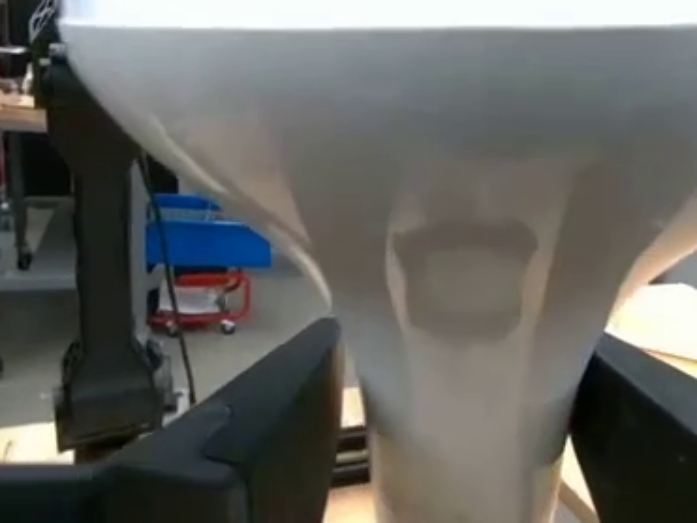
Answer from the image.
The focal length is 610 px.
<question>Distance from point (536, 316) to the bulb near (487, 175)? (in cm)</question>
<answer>2.3 cm.</answer>
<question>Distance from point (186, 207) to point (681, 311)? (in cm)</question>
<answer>236.0 cm.</answer>
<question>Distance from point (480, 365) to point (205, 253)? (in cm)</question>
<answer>277.6 cm.</answer>
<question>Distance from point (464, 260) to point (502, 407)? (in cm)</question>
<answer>2.8 cm.</answer>
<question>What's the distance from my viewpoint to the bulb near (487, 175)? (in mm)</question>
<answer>56 mm.</answer>
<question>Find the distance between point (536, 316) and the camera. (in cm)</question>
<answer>7.1 cm.</answer>
